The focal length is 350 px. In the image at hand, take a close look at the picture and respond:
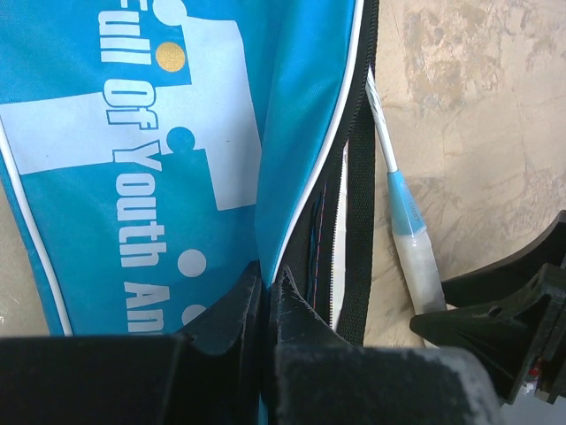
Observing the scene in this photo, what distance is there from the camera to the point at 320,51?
5.26 inches

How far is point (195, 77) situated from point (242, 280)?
94 mm

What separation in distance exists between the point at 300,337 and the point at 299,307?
21mm

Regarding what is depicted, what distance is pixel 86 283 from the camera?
5.66 inches

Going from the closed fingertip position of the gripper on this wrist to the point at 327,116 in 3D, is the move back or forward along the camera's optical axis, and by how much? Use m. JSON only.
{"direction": "back", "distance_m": 0.020}

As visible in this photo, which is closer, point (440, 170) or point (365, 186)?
point (365, 186)

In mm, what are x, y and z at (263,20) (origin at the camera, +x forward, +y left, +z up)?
(156, 12, 89)

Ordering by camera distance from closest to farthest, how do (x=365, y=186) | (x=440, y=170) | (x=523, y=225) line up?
(x=365, y=186), (x=440, y=170), (x=523, y=225)

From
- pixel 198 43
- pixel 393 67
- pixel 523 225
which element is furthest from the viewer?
pixel 523 225

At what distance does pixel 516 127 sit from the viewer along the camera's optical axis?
0.363 m

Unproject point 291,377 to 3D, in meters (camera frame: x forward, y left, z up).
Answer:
(0.031, 0.000, -0.015)

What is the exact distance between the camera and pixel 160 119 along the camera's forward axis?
0.485 feet

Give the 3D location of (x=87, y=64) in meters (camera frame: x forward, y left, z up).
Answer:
(0.139, 0.082, 0.062)

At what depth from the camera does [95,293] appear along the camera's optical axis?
5.68 inches

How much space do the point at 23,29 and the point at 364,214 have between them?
202 millimetres

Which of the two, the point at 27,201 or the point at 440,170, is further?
the point at 440,170

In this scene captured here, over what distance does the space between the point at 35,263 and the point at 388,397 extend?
0.160m

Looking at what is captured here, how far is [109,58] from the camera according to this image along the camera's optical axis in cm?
14.2

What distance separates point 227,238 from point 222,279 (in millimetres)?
19

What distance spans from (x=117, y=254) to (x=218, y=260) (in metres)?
0.042

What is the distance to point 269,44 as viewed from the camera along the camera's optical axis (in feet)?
0.517

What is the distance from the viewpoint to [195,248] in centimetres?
15.2

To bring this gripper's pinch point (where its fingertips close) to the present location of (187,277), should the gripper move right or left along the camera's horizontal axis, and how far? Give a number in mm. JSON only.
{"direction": "left", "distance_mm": 36}

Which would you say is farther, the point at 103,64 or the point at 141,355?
the point at 103,64

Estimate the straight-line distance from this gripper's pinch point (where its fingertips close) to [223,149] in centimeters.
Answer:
5.9

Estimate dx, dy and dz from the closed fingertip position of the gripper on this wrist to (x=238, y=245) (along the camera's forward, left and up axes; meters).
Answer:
(0.010, 0.015, 0.011)

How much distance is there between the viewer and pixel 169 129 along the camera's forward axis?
149 millimetres
